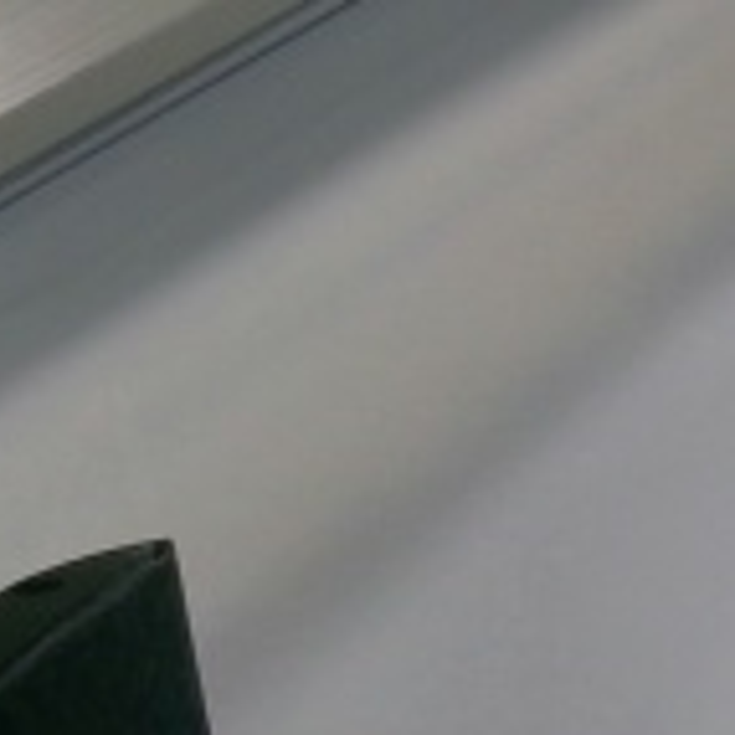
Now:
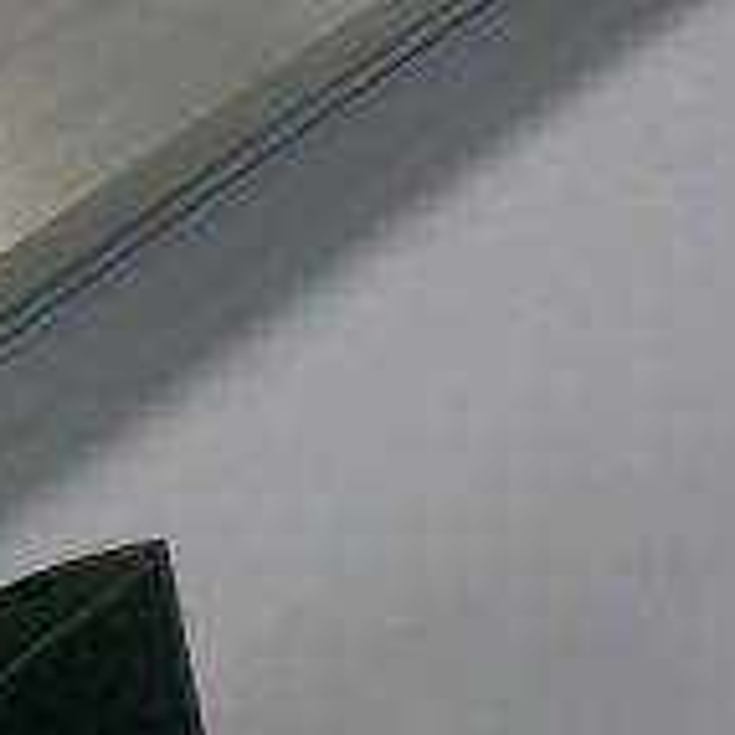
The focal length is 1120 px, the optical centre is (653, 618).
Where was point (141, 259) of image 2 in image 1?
[156, 130]
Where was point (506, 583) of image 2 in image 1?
[527, 496]
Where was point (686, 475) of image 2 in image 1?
[715, 403]
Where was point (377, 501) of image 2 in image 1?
[397, 402]
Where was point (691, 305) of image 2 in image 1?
[728, 232]
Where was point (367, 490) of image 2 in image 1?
[387, 390]
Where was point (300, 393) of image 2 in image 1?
[320, 284]
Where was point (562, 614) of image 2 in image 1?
[584, 532]
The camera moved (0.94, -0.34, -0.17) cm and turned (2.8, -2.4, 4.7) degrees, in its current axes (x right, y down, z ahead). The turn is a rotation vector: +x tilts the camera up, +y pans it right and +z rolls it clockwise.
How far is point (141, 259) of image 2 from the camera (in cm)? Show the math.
Same point in image 1: (156, 130)
Lens distortion: small
With the camera's turn undone = (156, 130) rotated by (-2.8, 2.4, -4.7) degrees = (185, 240)
Parallax in x = 185 − 141 = 44 px
Pixels from centre = 185 − 653 = -468 px
Depth = (focal length × move right − pixels from centre × move ahead) ÷ parallax = (1120 × 0.94 − (-468) × (-0.17)) ÷ 44 = (1052.8 − 79.56) ÷ 44 = 973.24 ÷ 44 = 22.1 cm
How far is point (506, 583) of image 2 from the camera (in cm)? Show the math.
Same point in image 1: (527, 496)
Lens distortion: small
With the camera's turn undone = (527, 496) rotated by (-2.8, 2.4, -4.7) degrees = (567, 560)
Parallax in x = 567 − 506 = 61 px
Pixels from centre = 567 − 653 = -86 px
Depth = (focal length × move right − pixels from centre × move ahead) ÷ parallax = (1120 × 0.94 − (-86) × (-0.17)) ÷ 61 = (1052.8 − 14.62) ÷ 61 = 1038.18 ÷ 61 = 17.0 cm
